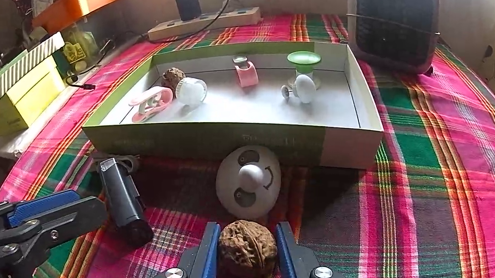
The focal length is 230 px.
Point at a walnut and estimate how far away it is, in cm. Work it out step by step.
Position in the image: (247, 250)
Edges: (242, 277), (252, 221)
Span in pixels = √((252 - 242)² + (277 - 221)²) = 57 px
True span ≈ 2.8 cm
Depth = focal length · true span / span in pixels = 230 · 2.8 / 57 = 11.3 cm
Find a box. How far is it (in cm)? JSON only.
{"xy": [232, 140], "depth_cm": 15.2}
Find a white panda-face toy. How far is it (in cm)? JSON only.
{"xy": [249, 182], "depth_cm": 13.0}
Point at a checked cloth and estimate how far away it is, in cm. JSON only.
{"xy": [436, 220], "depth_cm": 11.4}
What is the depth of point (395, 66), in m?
0.224
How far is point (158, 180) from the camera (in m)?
0.169
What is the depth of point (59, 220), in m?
0.088
